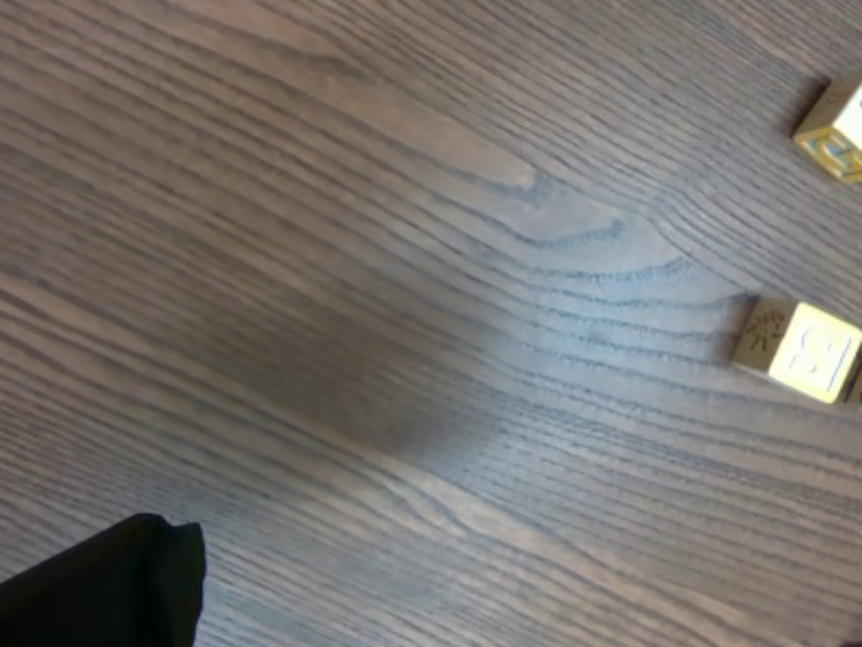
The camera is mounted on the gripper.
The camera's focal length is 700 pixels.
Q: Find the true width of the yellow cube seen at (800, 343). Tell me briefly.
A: The estimated width of the yellow cube seen at (800, 343) is 4 cm.
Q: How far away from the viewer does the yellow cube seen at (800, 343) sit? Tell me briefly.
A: The camera is separated from the yellow cube seen at (800, 343) by 26 cm.
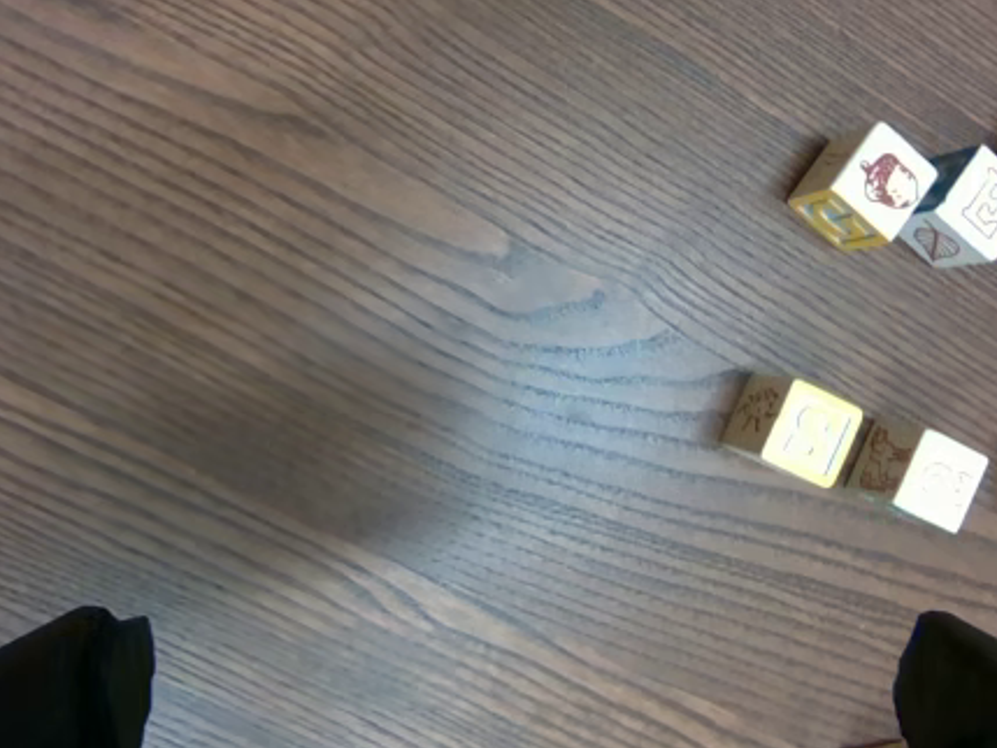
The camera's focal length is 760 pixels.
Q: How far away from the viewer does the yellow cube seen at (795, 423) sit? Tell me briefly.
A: The camera is separated from the yellow cube seen at (795, 423) by 26 cm.
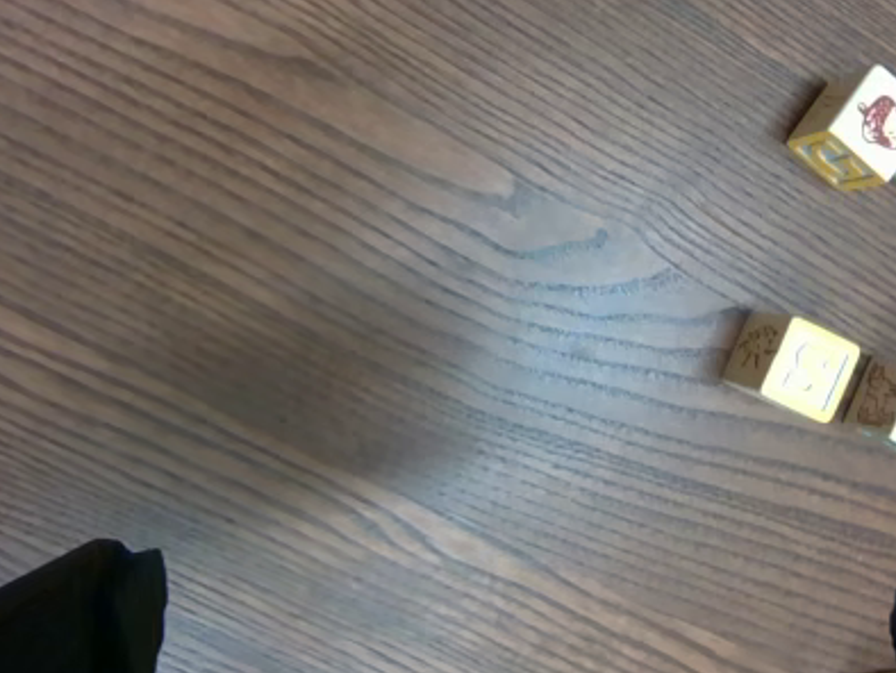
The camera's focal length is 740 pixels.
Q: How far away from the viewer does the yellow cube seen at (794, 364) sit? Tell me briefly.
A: The camera is separated from the yellow cube seen at (794, 364) by 26 cm.
